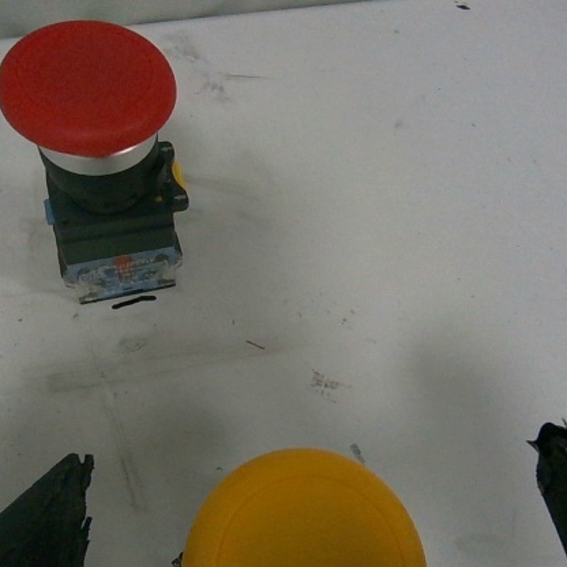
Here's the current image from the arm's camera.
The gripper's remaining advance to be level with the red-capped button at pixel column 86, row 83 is 5.9 centimeters.
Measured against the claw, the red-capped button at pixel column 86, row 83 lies left.
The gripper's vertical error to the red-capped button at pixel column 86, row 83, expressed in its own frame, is 5.7 centimeters up.
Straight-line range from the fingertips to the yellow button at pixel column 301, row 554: 2.2 centimeters.
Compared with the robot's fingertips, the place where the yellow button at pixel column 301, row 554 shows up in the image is lower.
